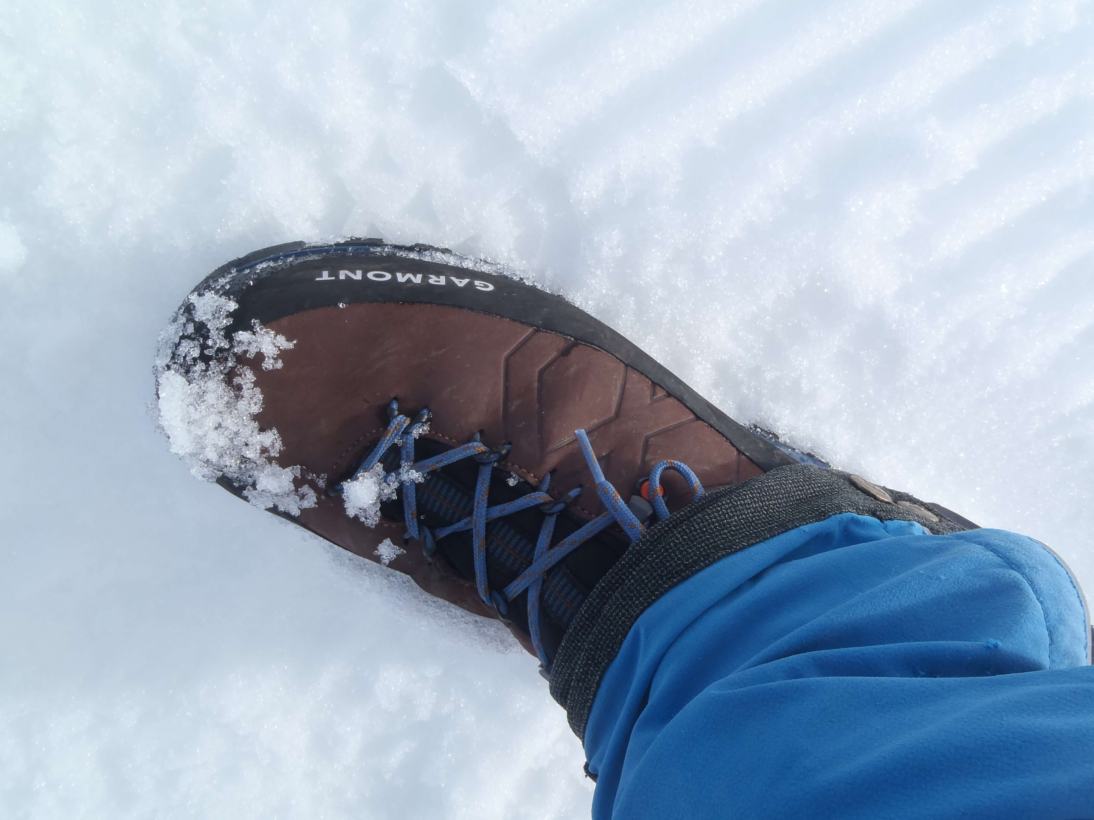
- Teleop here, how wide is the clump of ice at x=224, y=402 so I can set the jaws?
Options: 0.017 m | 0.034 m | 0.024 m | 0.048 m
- 0.048 m
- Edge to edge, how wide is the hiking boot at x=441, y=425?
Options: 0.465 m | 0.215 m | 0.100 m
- 0.100 m
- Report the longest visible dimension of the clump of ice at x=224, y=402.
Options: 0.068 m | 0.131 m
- 0.068 m
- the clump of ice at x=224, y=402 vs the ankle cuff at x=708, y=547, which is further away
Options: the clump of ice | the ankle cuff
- the clump of ice
